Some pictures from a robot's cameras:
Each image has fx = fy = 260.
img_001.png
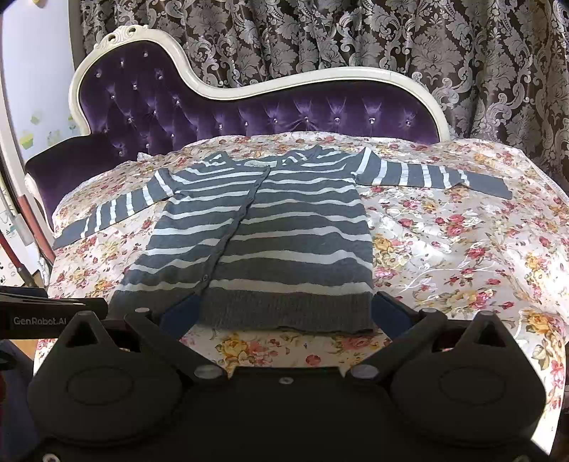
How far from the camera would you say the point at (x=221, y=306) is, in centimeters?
around 25 cm
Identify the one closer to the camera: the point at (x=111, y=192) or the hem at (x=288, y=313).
the hem at (x=288, y=313)
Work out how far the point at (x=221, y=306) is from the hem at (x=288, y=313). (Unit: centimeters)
around 7 cm
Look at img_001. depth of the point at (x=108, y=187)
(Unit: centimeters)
around 60 cm
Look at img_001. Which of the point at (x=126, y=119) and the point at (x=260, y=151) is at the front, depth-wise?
the point at (x=260, y=151)
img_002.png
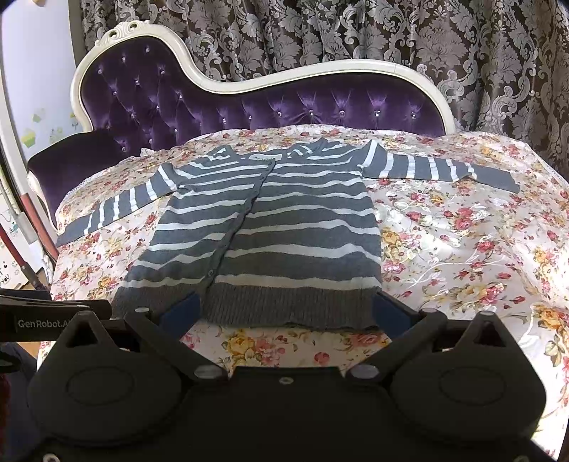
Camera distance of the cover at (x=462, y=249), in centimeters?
around 25 cm
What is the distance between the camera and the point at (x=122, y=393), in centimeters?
around 4 cm
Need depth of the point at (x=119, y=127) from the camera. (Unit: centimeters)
around 76 cm
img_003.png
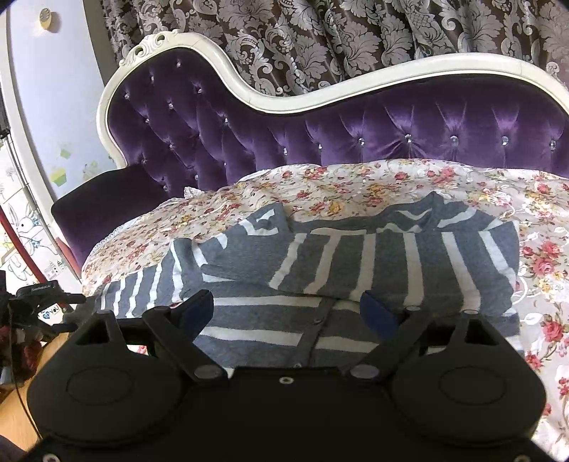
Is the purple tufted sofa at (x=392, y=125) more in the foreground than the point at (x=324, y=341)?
nope
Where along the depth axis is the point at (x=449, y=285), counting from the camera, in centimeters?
around 18 cm
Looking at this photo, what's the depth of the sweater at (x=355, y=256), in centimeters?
around 24 cm
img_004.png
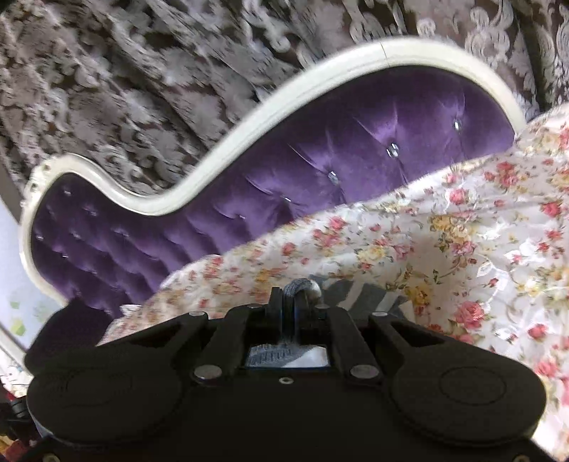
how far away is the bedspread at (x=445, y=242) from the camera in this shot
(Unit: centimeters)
around 23 cm
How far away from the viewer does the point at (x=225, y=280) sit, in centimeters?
around 43 cm
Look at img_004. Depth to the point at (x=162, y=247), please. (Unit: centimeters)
around 58 cm
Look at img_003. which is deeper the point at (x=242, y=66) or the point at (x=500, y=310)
the point at (x=242, y=66)
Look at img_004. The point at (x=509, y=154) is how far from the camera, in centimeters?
around 25 cm
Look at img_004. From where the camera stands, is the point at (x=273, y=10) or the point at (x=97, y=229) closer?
the point at (x=273, y=10)
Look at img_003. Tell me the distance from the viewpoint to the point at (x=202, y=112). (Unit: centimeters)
around 64 cm
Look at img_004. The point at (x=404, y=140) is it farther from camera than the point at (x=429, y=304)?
yep
